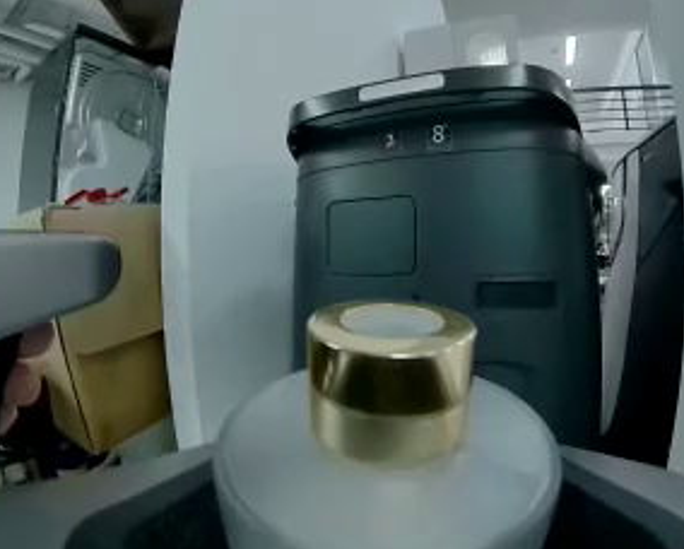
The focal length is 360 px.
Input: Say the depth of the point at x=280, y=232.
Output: I'd say 89.4 cm.
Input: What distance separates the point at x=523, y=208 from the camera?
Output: 47.5 cm.
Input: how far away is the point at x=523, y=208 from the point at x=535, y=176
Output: About 5.1 cm, straight-line.
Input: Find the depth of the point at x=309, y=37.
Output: Roughly 96.8 cm.
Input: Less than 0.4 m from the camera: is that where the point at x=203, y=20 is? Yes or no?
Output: No.
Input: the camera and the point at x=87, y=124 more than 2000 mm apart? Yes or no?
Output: No.
